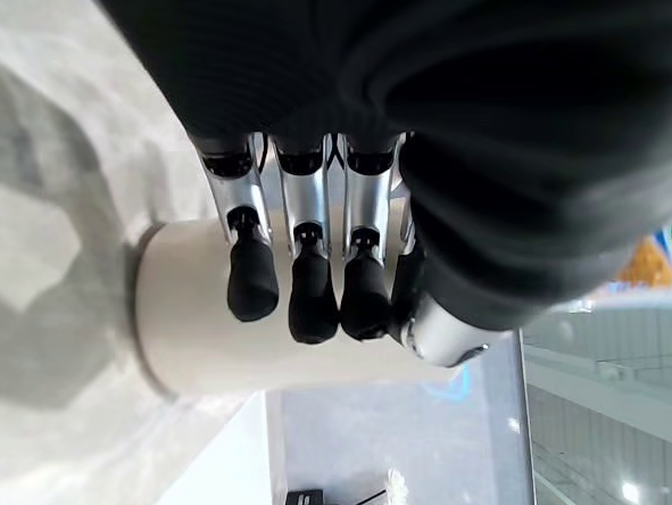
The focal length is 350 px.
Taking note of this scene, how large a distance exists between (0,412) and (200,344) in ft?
0.22

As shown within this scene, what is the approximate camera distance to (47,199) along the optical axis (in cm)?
9.4

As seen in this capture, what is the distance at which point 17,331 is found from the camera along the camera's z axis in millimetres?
80

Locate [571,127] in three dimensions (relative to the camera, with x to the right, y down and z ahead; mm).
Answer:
(28, -15, 44)

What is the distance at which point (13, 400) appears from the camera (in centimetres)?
7.6

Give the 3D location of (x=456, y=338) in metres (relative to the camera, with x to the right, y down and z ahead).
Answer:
(0.033, 0.024, 0.095)

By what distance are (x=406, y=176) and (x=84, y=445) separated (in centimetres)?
11.4

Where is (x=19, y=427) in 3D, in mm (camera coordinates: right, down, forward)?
(-71, 39, 77)

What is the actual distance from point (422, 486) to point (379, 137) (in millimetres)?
495

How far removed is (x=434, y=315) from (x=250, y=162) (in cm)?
7.5

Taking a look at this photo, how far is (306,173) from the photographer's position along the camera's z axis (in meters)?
0.12

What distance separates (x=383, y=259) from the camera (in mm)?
141

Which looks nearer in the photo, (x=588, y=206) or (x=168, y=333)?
(x=588, y=206)

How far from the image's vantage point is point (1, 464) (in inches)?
2.81

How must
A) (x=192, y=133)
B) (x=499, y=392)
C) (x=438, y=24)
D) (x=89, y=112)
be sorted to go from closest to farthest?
(x=438, y=24)
(x=192, y=133)
(x=89, y=112)
(x=499, y=392)

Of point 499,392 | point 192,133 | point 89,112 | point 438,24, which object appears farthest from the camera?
point 499,392

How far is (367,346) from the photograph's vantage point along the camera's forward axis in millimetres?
140

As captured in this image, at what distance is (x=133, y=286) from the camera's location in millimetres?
134

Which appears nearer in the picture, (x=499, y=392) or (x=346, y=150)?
(x=346, y=150)

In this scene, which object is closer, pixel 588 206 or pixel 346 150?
pixel 588 206

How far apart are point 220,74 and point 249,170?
0.176ft

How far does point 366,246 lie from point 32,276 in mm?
97

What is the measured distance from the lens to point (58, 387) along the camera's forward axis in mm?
91
